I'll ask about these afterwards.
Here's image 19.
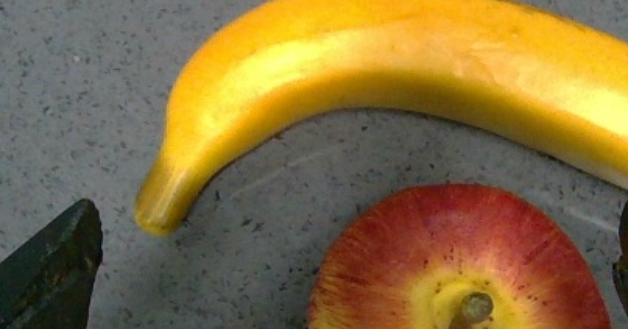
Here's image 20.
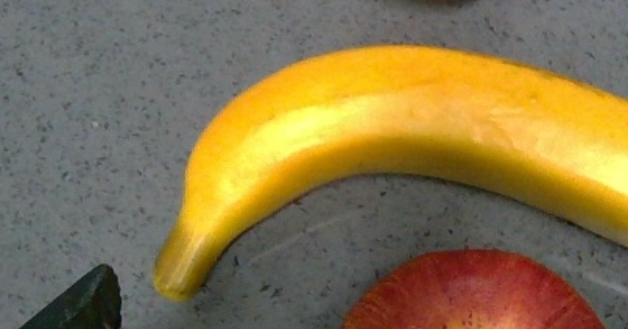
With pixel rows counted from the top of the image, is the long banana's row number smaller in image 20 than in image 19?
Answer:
no
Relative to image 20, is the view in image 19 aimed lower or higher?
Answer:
lower
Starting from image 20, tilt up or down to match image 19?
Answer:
down
